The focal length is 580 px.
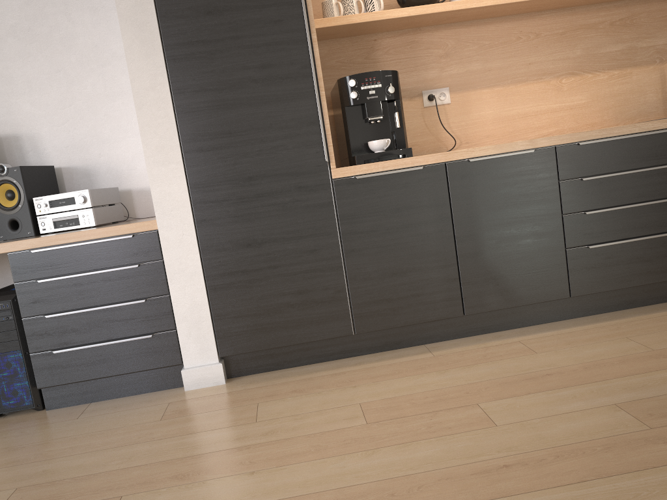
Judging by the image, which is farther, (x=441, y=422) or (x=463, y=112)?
(x=463, y=112)

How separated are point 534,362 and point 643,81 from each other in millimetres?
1889

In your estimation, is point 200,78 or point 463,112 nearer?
point 200,78

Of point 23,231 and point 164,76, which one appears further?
point 23,231

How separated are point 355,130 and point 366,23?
1.90 feet

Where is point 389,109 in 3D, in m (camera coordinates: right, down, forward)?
(0.25, -0.63, 2.60)

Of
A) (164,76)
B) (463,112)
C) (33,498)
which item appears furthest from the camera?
(463,112)

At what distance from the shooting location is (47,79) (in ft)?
9.45

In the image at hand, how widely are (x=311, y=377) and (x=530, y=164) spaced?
1331 mm

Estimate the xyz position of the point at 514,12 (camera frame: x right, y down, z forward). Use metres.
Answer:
(0.93, -1.23, 2.99)

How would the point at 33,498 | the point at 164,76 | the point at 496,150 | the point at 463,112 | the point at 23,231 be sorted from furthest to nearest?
the point at 463,112 → the point at 23,231 → the point at 496,150 → the point at 164,76 → the point at 33,498

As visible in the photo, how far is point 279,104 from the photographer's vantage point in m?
2.42

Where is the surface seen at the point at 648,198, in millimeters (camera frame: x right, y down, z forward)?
(1423, -231, 2610)

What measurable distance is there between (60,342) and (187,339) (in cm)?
53

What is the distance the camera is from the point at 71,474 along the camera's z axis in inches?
73.1

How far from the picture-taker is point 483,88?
3081mm

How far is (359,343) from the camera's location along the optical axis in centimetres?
262

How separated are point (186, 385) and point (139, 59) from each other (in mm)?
1374

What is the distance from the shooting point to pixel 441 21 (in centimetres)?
296

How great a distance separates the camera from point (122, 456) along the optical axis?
1.94 metres

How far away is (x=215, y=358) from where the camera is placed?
2.51m

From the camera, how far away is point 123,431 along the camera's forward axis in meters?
2.15

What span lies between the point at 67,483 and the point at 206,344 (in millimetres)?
817
